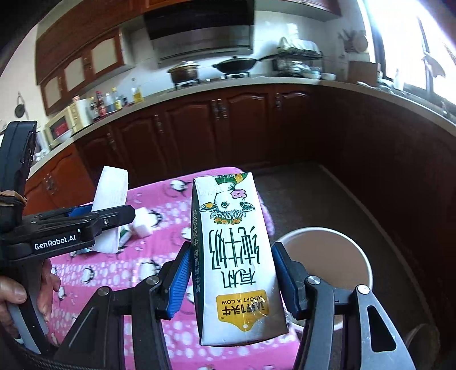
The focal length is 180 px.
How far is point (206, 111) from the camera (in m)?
1.069
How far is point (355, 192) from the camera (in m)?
1.009
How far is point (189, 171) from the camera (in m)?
1.330
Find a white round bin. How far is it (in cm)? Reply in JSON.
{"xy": [353, 256], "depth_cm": 35.1}
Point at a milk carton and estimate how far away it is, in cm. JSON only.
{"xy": [235, 256], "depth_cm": 9.7}
